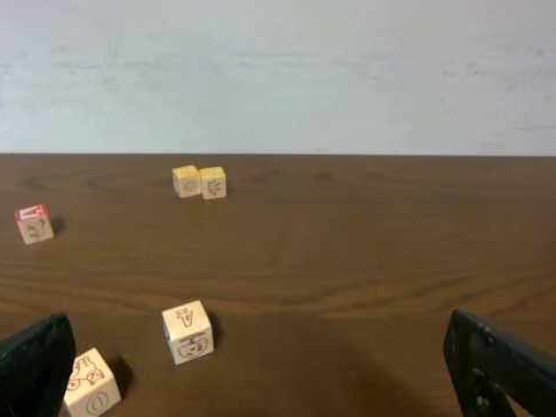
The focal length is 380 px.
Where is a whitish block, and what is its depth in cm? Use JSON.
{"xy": [189, 334], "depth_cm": 26.8}
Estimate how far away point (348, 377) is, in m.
0.27
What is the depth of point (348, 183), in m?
0.51
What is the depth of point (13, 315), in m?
0.32
